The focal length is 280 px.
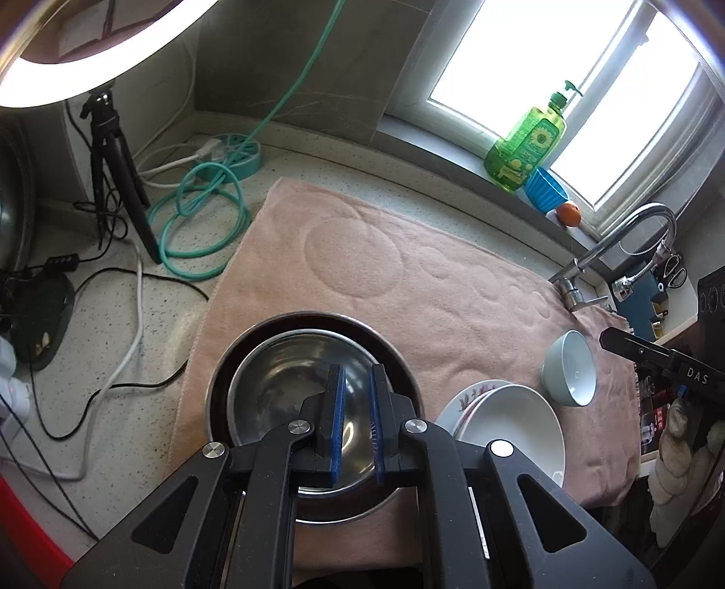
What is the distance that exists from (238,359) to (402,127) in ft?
1.687

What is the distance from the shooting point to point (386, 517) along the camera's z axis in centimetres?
19.5

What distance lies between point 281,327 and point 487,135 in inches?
23.22

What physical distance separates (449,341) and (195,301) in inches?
11.39

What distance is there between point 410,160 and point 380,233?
0.210 m

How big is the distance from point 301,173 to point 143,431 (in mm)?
428

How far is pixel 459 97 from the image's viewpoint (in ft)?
1.490

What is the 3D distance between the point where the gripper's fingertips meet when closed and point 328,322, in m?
0.067

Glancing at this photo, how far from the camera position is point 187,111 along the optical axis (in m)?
0.354

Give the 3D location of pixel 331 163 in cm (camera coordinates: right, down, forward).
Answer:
(-4.7, -25.4, 46.8)

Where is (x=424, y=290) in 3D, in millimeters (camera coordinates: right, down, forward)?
(81, -13, 332)

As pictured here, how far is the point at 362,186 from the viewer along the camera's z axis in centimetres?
45.8

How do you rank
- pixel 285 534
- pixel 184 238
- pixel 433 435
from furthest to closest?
pixel 184 238, pixel 433 435, pixel 285 534

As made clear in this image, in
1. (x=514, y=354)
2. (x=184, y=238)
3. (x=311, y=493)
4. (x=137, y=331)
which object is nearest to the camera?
(x=311, y=493)

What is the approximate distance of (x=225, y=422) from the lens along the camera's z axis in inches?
5.60

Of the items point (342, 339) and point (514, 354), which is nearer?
point (342, 339)

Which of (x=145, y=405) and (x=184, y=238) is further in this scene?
(x=184, y=238)

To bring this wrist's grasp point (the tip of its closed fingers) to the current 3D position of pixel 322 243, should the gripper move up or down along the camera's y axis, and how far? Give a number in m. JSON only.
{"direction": "up", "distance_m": 0.102}

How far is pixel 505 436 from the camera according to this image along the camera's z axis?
0.828ft

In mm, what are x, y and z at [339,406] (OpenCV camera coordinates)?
(-6, 37, 93)

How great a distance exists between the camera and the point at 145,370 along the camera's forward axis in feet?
0.701

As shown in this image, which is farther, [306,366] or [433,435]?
[306,366]

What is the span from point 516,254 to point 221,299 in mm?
563

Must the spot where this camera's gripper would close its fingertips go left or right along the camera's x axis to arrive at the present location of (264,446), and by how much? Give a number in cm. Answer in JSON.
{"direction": "left", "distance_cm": 2.6}

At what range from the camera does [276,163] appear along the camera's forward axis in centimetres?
42.3

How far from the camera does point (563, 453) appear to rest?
219 millimetres

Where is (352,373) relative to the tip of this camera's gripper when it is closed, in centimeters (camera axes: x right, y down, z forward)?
(-0.3, 1.4, 5.3)
